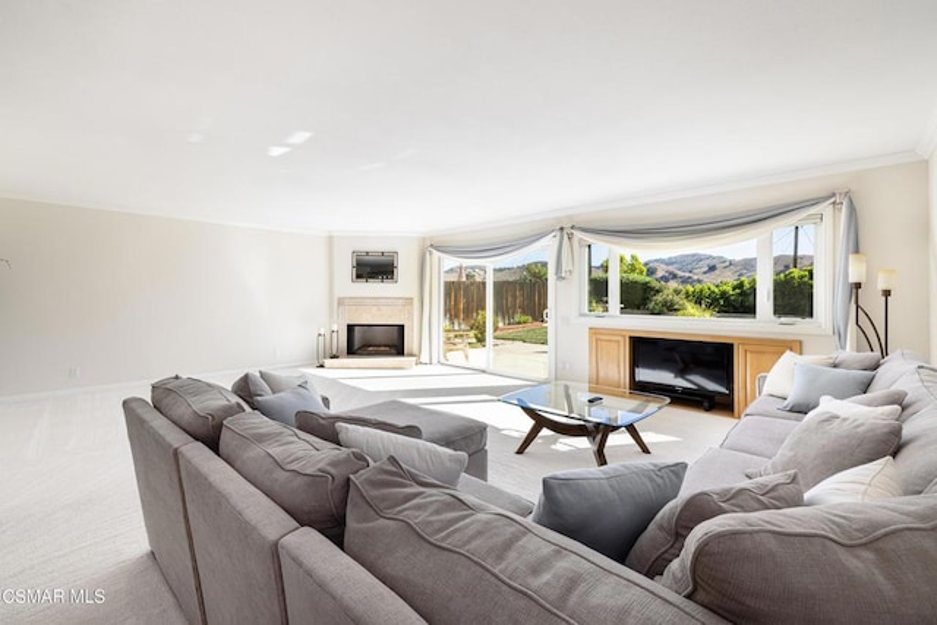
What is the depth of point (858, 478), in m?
1.293
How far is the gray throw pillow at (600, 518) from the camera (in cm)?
105.7
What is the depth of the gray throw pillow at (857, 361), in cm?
320.9
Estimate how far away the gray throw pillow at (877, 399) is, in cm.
212.9
